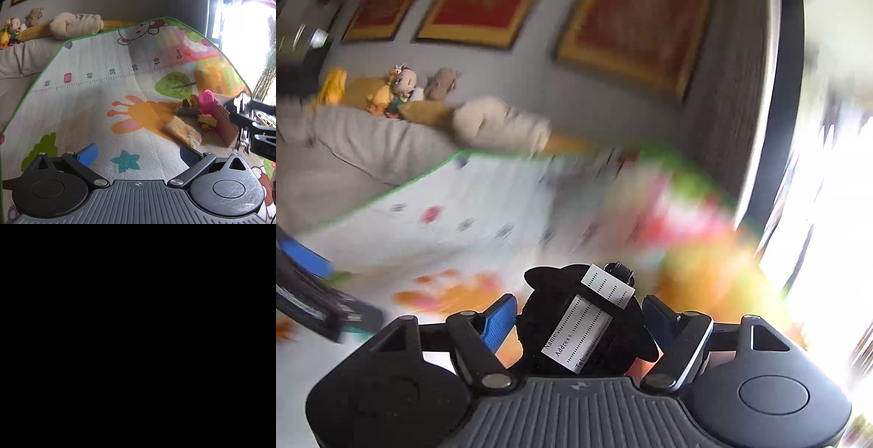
- Which of the beige cushion @ (75,24) and the black cylinder @ (187,111) is at the greater distance from the camera?
- The beige cushion, I'd say.
- What is the depth value of the colourful play mat @ (103,103)?
- I'd say 351 millimetres.
- Find the depth of the open cardboard box @ (227,127).
- Roughly 281 millimetres.
- Work out which of the spot at (76,161) and the yellow fuzzy cloth @ (182,131) is closer to the camera.
- Should be the spot at (76,161).
- The spot at (106,54) is further than the spot at (237,165) by how much?
- by 486 millimetres
- Looking at this photo, what's the depth of the spot at (219,152)?
- It's about 253 millimetres away.
- I'd like the distance from the camera to the spot at (139,104).
- Roughly 365 millimetres.
